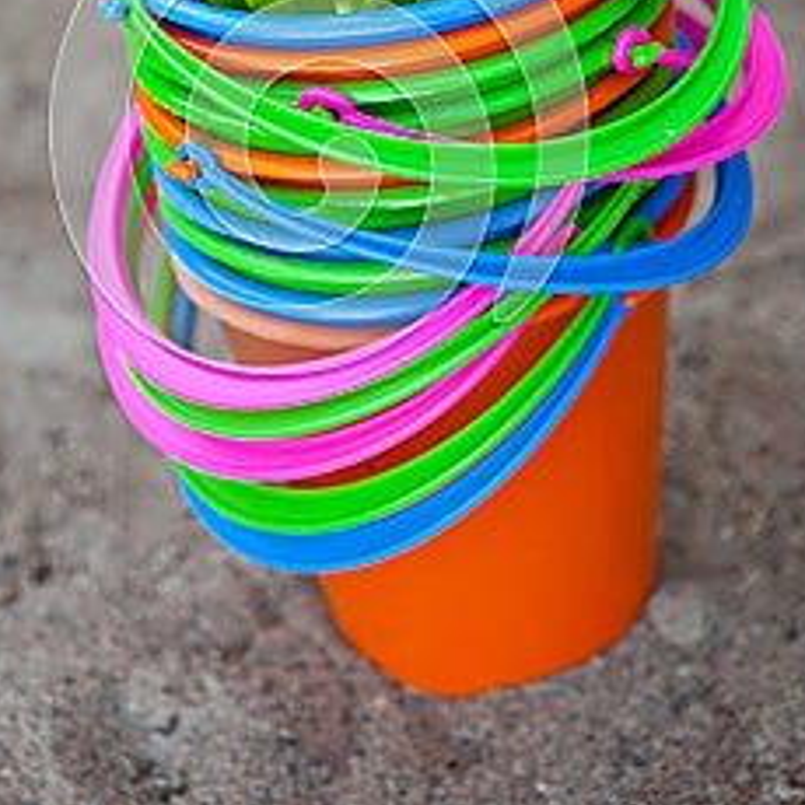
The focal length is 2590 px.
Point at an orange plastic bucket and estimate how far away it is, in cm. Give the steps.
Location: (526, 530)
Edges: (414, 684), (691, 190)
Size in pixels = √((691 − 414)² + (684 − 190)²) = 566 px
Physical size ≈ 16.0 cm
Distance from the camera = focal length × physical size ÷ size in pixels = 2590 × 16.0 ÷ 566 = 73.2 cm
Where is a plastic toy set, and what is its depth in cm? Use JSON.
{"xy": [439, 229], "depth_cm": 64.3}
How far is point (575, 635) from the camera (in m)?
0.757
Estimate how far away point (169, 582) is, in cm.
80.8
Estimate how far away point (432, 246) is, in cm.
64.0
